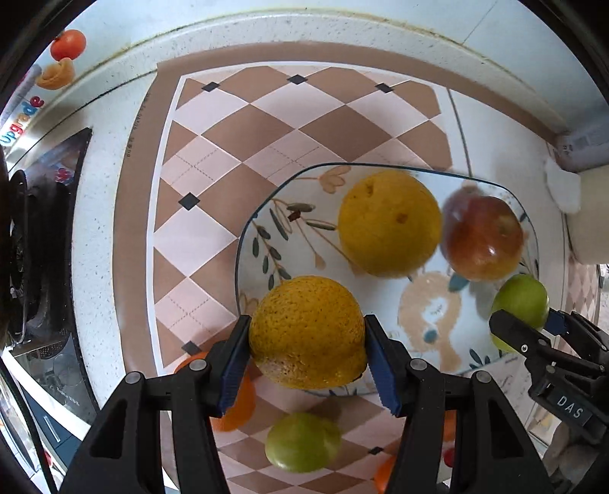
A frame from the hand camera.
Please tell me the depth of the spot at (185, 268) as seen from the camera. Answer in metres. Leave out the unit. 0.162
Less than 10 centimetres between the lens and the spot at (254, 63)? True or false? false
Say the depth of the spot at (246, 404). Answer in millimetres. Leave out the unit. 133
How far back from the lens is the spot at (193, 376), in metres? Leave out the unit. 0.066
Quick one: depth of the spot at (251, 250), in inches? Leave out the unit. 5.5
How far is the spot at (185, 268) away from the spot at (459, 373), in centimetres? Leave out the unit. 23.1
